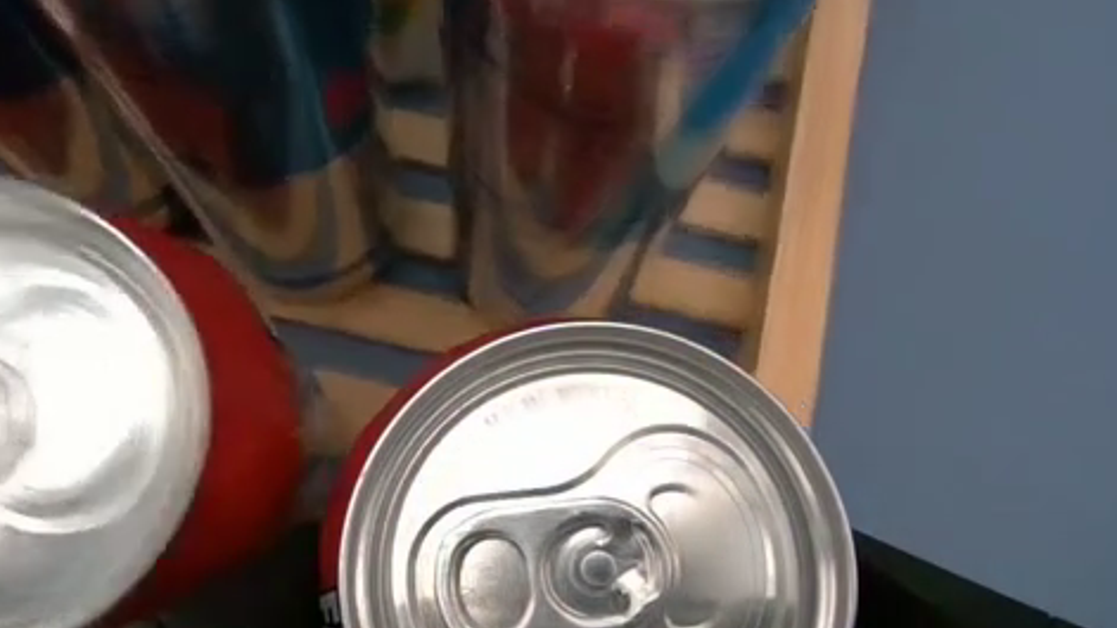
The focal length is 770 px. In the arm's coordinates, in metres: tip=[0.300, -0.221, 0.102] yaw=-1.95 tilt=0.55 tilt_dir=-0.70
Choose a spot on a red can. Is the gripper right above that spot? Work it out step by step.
Red can: pixel (596, 572)
Spot straight below the gripper: (575, 558)
Error right in the image ≈ -0.006 m (measured parallel to the ground, though from here the point appears right of the landing spot)
Error up in the image ≈ -0.001 m
Image right, in the arm's axes = (cos(yaw), sin(yaw)) = (cos(-1.95), sin(-1.95)) = (-0.370, -0.929)
Image up, in the arm's axes = (-sin(yaw), cos(yaw)) = (0.929, -0.370)
Move = error right × image right + error up × image up = -0.006 × (-0.370, -0.929) + (-0.001) × (0.929, -0.370) = (0.001, 0.006) m
Goal = tip + move = (0.300, -0.221) + (0.001, 0.006) = (0.301, -0.215) m
Distance to move = √(0.001² + 0.006²) = 0.006 m
Lined up (within 0.02 m)? 0.006 < 0.02, so yes
